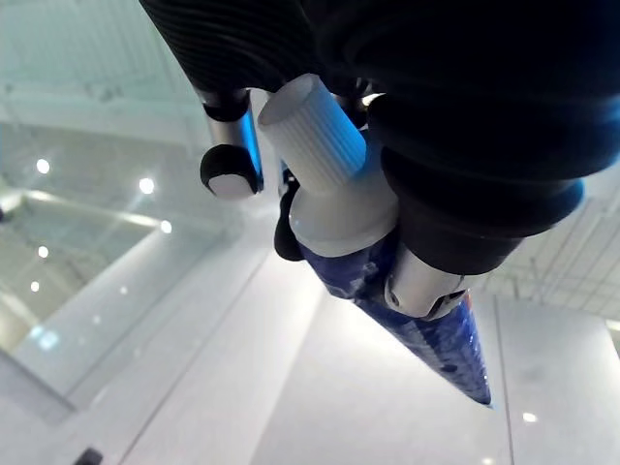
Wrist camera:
<question>Depth of the point at <211, 154> from the viewer, in cm? Format: JSON</question>
<answer>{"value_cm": 12.9}</answer>
<question>The point at <315, 63> or the point at <449, 361>, farther from camera? Format: JSON</question>
<answer>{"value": "point at <449, 361>"}</answer>
<question>How far from the camera would you say the point at <442, 357> is, in cm? Format: JSON</question>
<answer>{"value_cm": 16.9}</answer>
<question>Next, the distance between the point at <223, 149> and the point at <315, 63>. Use cm. Format: JSON</question>
<answer>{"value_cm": 5.8}</answer>
<question>please estimate depth for the point at <197, 79>
Use cm. Format: JSON</question>
<answer>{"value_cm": 9.9}</answer>
<question>The point at <223, 149>: less than 7.4 cm from camera? Format: JSON</question>
<answer>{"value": false}</answer>
<question>What's the depth to the point at <352, 130>, in cm? Format: JSON</question>
<answer>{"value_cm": 8.7}</answer>
